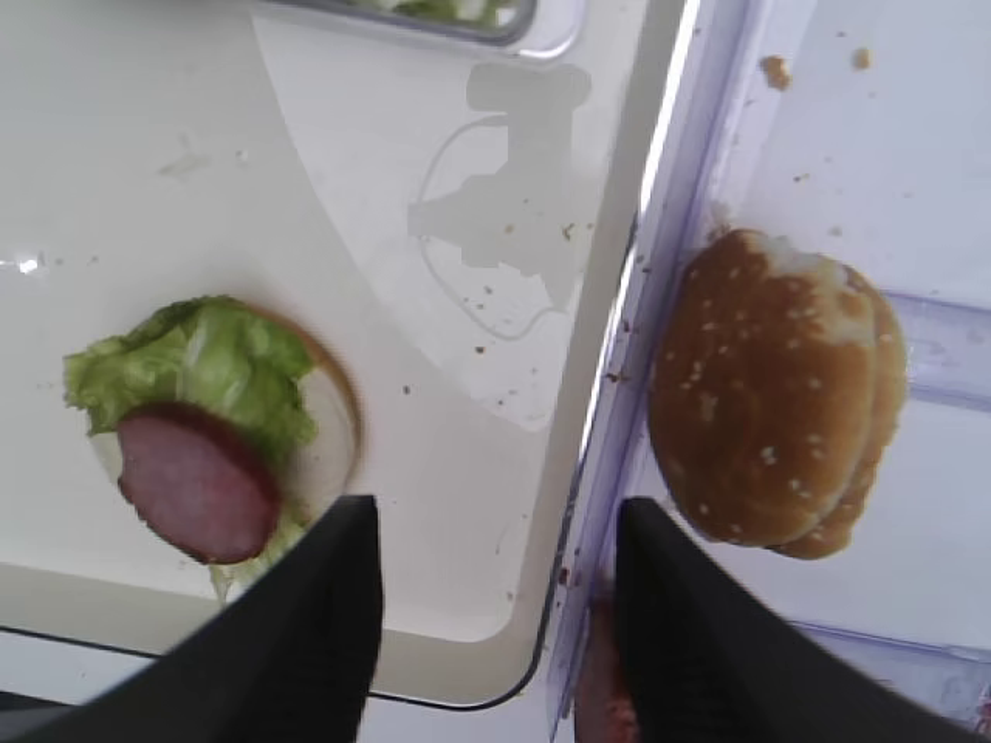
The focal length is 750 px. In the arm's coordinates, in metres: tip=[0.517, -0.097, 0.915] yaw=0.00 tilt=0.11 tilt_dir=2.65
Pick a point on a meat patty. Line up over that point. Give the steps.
Meat patty: at (194, 480)
Where the gripper would land: (537, 309)
Error right in the picture ≈ -0.105 m
Error up in the picture ≈ -0.047 m
Picture right, in the arm's axes = (cos(yaw), sin(yaw)) = (cos(0.00), sin(0.00)) = (1.000, 0.000)
Picture up, in the arm's axes = (-sin(yaw), cos(yaw)) = (0.000, 1.000)
Move = error right * picture right + error up * picture up = -0.105 * (1.000, 0.000) + (-0.047) * (0.000, 1.000) = (-0.105, -0.047) m
Target = tip + move = (0.517, -0.097) + (-0.105, -0.047) = (0.412, -0.144) m
Length of the move = sqrt((-0.105)^2 + (-0.047)^2) = 0.115 m
Already lined up (within 0.02 m)? 0.115 >= 0.02, so no
